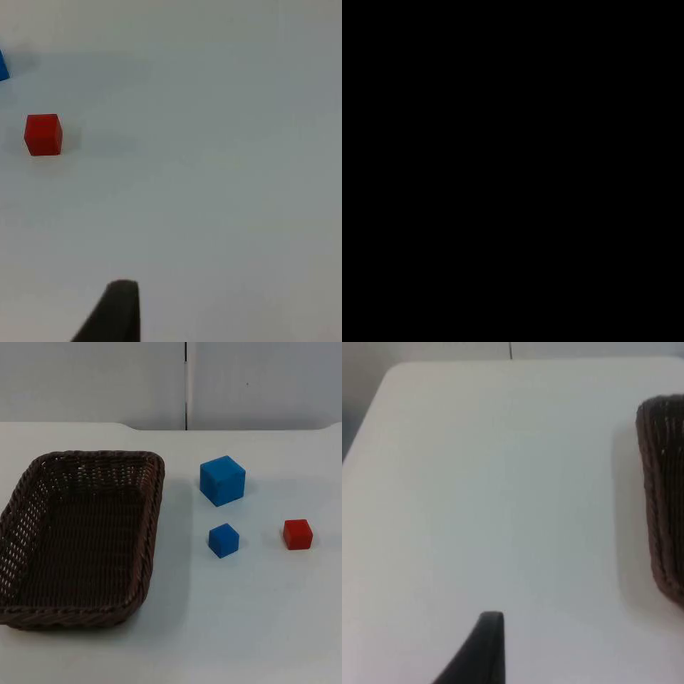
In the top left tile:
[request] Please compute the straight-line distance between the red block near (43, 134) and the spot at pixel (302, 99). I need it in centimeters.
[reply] 26.6 centimeters
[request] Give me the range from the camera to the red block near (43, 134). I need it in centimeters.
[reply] 50.5 centimeters
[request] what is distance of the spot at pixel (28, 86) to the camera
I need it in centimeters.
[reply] 59.0 centimeters
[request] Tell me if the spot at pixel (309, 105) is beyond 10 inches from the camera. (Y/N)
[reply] Y
